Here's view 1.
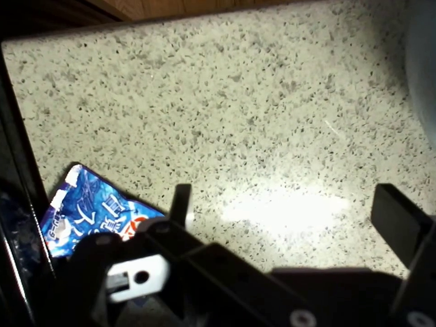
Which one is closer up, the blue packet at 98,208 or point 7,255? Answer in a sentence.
I'd say point 7,255.
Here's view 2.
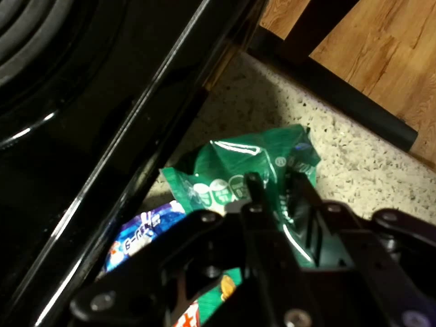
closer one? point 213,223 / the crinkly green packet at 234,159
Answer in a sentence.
Point 213,223 is closest.
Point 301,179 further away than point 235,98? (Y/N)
N.
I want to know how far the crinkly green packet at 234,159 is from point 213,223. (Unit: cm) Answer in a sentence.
They're about 5.9 centimetres apart.
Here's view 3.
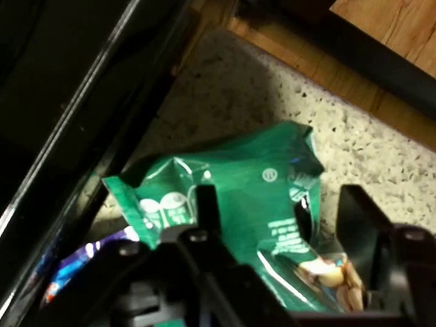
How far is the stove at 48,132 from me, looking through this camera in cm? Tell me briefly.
Somewhere near 17.9 centimetres.
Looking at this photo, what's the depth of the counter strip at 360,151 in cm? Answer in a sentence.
It's 25.0 centimetres away.
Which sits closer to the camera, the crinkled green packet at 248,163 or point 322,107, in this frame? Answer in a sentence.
The crinkled green packet at 248,163 is closer to the camera.
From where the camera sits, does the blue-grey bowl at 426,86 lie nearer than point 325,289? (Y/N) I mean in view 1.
N.
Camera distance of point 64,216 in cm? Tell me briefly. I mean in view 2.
Roughly 16.8 centimetres from the viewpoint.
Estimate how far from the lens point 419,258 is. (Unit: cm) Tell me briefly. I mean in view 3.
Close to 11.7 centimetres.
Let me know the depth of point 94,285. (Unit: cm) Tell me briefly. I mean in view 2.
Roughly 8.9 centimetres.
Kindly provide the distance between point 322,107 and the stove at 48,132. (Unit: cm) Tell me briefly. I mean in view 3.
14.3 centimetres
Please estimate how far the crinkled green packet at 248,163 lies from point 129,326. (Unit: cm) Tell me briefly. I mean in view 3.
About 7.6 centimetres, straight-line.
